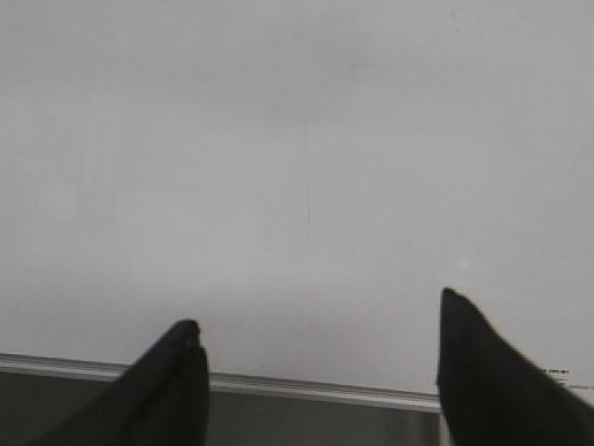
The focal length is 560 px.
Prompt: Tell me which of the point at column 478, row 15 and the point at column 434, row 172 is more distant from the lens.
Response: point at column 434, row 172

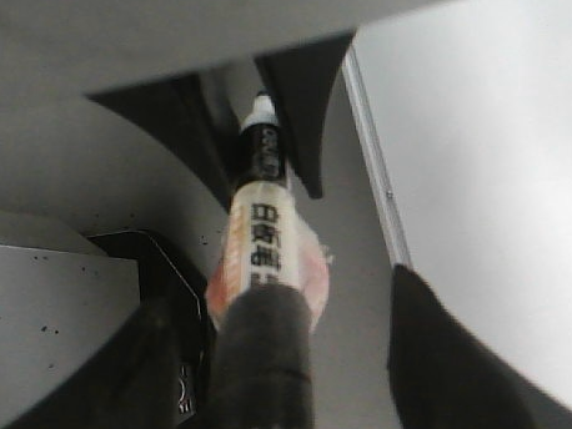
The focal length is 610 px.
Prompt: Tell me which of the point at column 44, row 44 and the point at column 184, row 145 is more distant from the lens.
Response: point at column 184, row 145

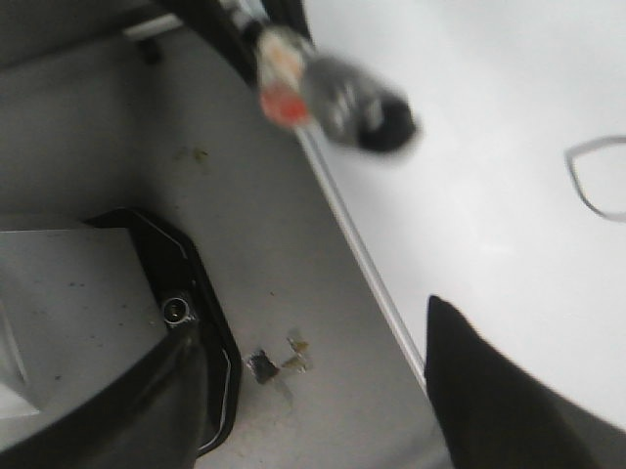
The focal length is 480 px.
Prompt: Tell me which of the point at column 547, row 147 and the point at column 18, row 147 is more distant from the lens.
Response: point at column 18, row 147

